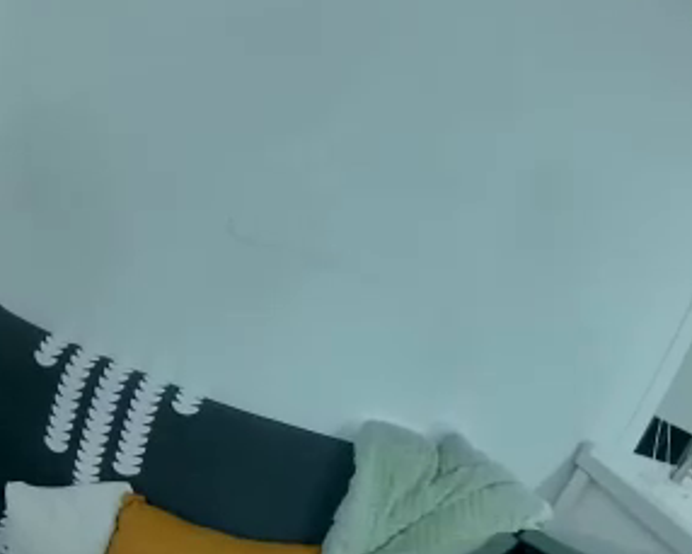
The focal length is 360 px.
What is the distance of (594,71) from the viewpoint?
66.2cm

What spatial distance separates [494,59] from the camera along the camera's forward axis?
65.6 cm

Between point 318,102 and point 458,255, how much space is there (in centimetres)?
36.8

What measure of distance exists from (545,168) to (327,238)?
45.4 cm

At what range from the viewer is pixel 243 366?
681 millimetres

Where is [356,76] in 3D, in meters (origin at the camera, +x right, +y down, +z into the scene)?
(0.000, -0.352, 0.653)

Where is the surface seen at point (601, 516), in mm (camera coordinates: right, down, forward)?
(568, 568, 589)

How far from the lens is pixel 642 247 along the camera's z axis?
705 mm

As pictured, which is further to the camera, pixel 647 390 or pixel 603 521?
pixel 647 390

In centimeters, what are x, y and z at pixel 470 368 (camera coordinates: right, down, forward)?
(24.7, 18.6, 70.2)

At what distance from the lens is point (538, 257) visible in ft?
2.279

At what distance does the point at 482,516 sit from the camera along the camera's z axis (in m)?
0.525

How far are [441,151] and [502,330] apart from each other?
375mm

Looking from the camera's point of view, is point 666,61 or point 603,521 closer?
point 603,521

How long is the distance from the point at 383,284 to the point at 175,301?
363 millimetres

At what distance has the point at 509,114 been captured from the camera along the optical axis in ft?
2.190

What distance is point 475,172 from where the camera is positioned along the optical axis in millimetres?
675

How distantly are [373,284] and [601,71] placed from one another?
69.3 centimetres

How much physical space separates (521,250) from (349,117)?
40.9 cm

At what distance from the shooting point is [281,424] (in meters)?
0.679
